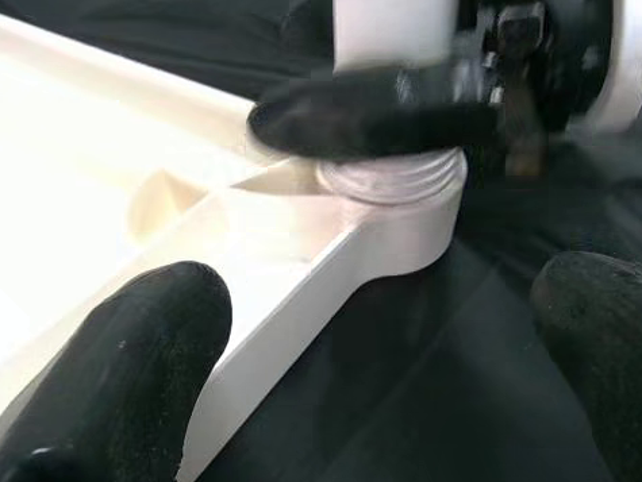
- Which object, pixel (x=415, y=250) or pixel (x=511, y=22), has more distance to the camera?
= pixel (x=415, y=250)
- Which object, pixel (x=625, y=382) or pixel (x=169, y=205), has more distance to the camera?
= pixel (x=169, y=205)
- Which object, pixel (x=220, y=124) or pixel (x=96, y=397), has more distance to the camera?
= pixel (x=220, y=124)
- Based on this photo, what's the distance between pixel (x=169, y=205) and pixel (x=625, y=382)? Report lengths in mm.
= 166
